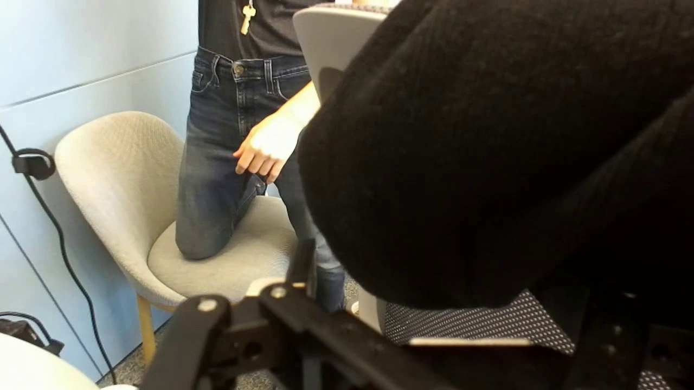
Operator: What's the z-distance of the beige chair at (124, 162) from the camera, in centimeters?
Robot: About 104.7 cm.
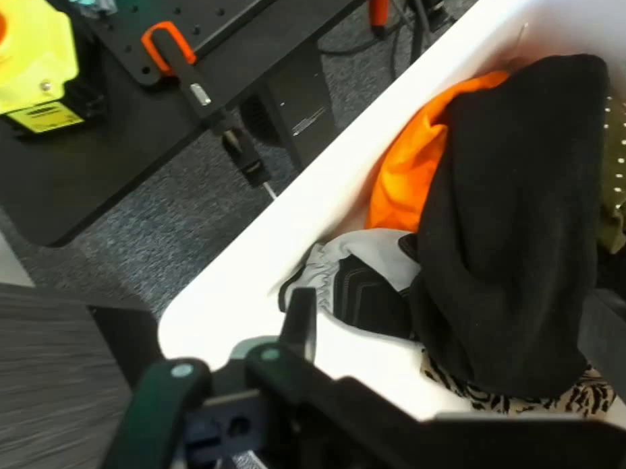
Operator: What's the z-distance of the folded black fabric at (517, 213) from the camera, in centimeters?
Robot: About 33.7 cm.
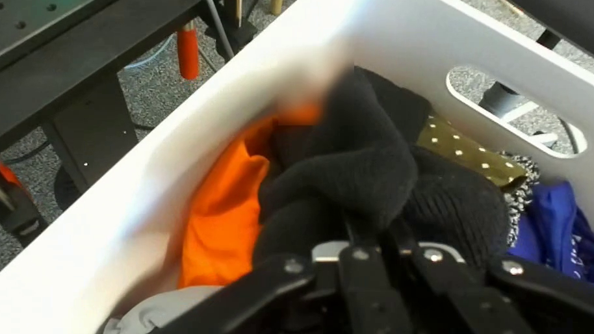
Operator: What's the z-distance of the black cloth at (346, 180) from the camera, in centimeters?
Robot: About 15.5 cm.
